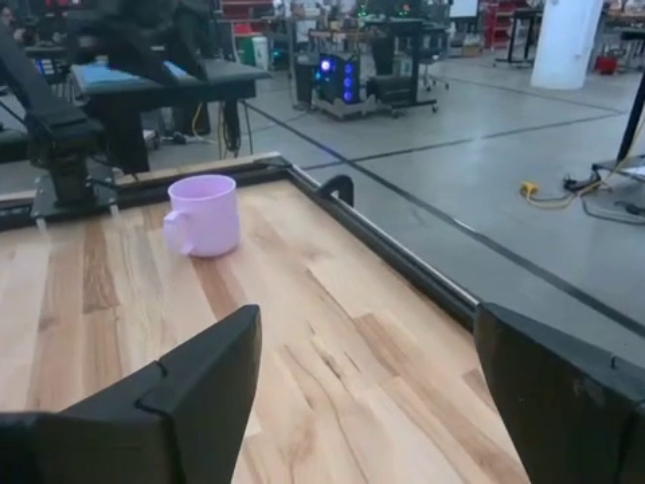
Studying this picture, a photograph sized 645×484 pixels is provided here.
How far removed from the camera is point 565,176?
3152 millimetres

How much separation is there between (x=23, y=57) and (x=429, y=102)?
4895 mm

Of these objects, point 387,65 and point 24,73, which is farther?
point 387,65

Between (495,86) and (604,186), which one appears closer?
(604,186)

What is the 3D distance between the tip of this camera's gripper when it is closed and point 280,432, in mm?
277

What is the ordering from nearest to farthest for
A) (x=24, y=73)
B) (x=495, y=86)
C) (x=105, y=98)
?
(x=24, y=73) < (x=105, y=98) < (x=495, y=86)

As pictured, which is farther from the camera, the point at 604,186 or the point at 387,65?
the point at 387,65

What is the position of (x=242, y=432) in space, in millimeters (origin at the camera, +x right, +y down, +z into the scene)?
(-17, 40, 91)

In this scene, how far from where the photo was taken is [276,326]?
462 millimetres

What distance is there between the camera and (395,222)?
8.464 feet

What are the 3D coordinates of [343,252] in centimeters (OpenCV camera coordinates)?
(2.8, 1.4, 59.6)

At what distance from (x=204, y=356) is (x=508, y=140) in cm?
429.8

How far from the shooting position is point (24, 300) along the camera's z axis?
512 mm

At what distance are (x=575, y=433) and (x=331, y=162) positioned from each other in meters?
3.545

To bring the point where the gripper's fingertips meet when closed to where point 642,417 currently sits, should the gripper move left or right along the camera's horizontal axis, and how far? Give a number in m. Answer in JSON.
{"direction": "right", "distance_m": 0.031}

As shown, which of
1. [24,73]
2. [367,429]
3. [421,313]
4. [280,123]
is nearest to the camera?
[367,429]

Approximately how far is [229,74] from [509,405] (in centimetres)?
117.4

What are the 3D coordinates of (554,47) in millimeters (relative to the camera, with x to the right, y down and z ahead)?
(2696, -2259, 5009)

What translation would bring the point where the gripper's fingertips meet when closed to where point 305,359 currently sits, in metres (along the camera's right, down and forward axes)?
(-0.028, 0.094, 0.309)

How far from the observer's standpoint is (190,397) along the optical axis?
2.56 inches

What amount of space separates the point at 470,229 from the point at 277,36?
13.046 ft

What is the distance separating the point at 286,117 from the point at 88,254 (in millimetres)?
4528

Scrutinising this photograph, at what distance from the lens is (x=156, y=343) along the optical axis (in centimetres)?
44.3

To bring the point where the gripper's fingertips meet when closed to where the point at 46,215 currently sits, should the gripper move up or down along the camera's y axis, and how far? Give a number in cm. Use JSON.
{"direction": "up", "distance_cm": 6.0}

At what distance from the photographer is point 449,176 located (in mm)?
3191

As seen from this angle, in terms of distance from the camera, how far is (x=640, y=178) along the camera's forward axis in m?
2.752

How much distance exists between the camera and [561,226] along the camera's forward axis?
2501 mm
